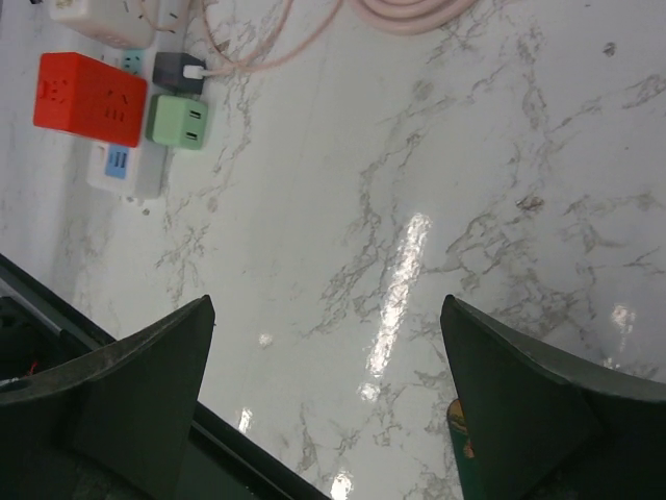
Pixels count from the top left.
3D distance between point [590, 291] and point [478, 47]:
0.15 metres.
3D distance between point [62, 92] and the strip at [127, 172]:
0.08 metres.
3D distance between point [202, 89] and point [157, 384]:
0.32 metres.
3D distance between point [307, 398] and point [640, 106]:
0.26 metres.
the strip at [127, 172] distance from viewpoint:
0.36 metres.
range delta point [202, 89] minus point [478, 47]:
0.12 metres.
